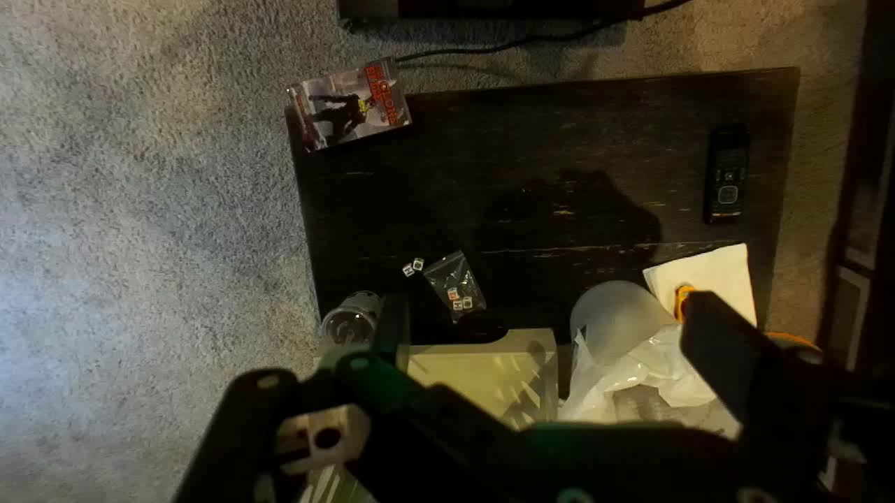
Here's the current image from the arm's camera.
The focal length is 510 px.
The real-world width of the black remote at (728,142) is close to 6.3 cm.
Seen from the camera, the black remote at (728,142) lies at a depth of 80.3 cm.
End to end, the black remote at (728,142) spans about 15.2 cm.
